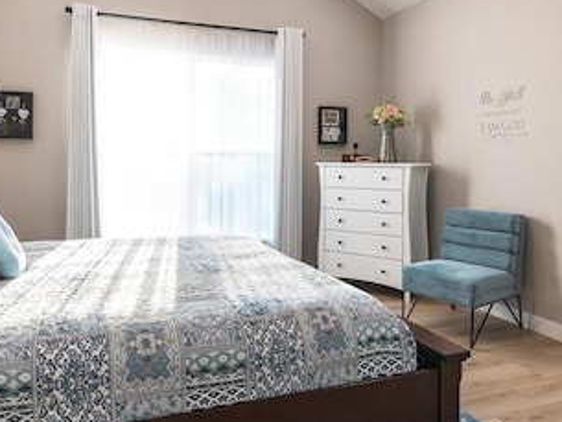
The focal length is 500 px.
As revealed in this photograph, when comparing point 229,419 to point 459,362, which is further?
point 459,362

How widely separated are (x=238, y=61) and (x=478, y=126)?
6.98 ft

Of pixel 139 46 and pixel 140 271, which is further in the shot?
pixel 139 46

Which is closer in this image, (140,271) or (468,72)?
(140,271)

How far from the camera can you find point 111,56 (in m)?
3.98

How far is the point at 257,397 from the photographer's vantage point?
163cm

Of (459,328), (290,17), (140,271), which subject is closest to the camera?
(140,271)

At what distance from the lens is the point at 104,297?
6.02 ft

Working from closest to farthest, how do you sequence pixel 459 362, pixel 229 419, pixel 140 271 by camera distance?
pixel 229 419
pixel 459 362
pixel 140 271

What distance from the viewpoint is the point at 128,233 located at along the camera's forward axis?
4.19 meters

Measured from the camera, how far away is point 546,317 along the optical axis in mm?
3577

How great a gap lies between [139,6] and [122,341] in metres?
3.37

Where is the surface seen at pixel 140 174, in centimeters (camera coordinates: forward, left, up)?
(418, 120, 33)

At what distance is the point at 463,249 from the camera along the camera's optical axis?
381 centimetres

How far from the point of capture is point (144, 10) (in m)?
4.04

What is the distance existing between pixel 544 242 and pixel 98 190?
3345 millimetres

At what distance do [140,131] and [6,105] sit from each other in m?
1.03

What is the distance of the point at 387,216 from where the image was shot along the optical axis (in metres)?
4.16

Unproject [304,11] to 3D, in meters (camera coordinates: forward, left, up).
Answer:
(4.63, -0.22, 1.93)

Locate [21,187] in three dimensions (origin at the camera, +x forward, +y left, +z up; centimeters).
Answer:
(384, 205, 20)

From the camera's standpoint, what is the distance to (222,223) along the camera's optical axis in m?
4.50

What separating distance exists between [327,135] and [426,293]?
6.44ft

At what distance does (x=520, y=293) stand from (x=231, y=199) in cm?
243
